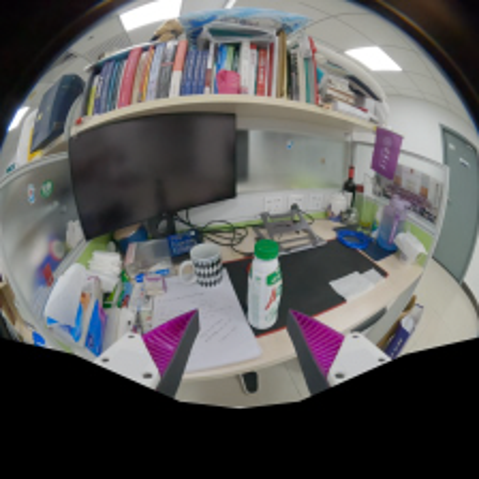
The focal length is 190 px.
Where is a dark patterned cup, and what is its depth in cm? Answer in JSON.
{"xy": [206, 266], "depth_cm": 44.7}
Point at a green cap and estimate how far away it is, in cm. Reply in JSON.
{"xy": [266, 251], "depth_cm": 29.9}
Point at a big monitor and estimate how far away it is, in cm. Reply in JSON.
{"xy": [155, 170], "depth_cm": 49.1}
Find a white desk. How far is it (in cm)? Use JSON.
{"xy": [360, 296], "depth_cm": 42.5}
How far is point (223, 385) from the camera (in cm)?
98.7
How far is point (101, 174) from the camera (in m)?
0.391
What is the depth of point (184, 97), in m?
0.353
